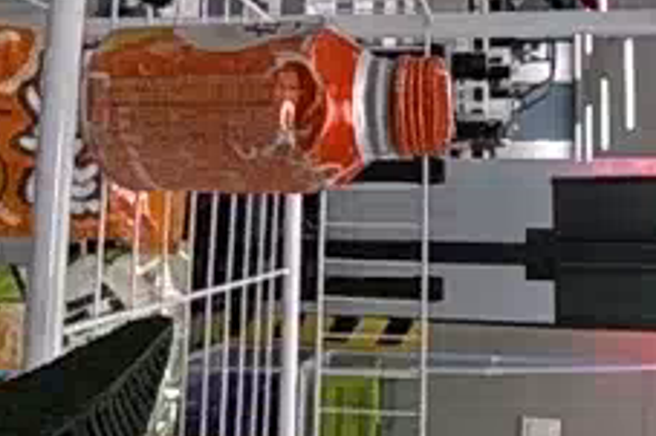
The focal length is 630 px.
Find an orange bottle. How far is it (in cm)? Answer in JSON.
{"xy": [232, 111], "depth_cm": 21.1}
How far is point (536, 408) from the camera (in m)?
2.00
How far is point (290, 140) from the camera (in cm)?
21.3
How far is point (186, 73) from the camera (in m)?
0.21
